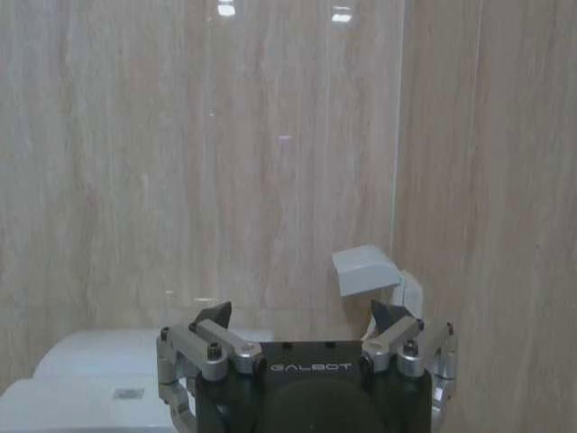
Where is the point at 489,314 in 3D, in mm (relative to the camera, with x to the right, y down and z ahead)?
(240, 85, 347)

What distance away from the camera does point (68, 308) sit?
0.64 metres

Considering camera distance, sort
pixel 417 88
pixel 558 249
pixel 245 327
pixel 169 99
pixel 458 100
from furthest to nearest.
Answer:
pixel 245 327
pixel 169 99
pixel 417 88
pixel 458 100
pixel 558 249

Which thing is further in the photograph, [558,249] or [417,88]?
[417,88]

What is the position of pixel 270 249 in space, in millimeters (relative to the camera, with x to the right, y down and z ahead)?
(-45, 47, 641)

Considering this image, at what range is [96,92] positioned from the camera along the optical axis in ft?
1.94

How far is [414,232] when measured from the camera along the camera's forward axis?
1.768 feet

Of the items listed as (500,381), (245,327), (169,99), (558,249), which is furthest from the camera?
(245,327)

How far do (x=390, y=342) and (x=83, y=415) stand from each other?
433mm

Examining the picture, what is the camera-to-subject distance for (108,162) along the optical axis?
607 millimetres

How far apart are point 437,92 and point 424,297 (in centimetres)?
25.8

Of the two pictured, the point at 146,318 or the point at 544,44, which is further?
the point at 146,318

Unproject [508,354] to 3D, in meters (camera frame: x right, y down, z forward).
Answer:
(0.241, 0.110, 0.316)

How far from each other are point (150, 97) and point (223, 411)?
0.60 metres

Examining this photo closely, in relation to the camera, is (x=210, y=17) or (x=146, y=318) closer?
(x=210, y=17)

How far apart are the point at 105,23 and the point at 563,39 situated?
0.72 meters

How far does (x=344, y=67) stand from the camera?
60.1 cm

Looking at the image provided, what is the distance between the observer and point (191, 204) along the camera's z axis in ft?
2.05

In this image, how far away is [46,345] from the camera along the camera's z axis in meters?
0.65

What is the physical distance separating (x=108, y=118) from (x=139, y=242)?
0.661 feet

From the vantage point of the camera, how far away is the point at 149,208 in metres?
0.62

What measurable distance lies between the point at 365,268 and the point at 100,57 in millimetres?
607

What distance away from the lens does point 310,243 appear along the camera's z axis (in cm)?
64.2
